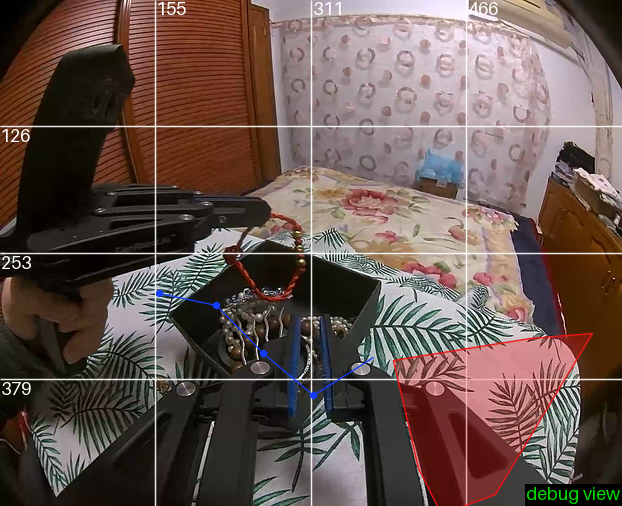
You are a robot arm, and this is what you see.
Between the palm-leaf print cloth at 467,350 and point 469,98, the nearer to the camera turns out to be the palm-leaf print cloth at 467,350.
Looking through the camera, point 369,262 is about 28.4 in away.
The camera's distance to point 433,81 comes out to 48.6 in.
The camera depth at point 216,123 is 37.1 in.
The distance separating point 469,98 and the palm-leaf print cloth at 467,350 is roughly 76.4 in.
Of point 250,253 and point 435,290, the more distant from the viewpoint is point 435,290.
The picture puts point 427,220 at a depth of 37.4 in.
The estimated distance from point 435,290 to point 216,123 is 44.6 in.
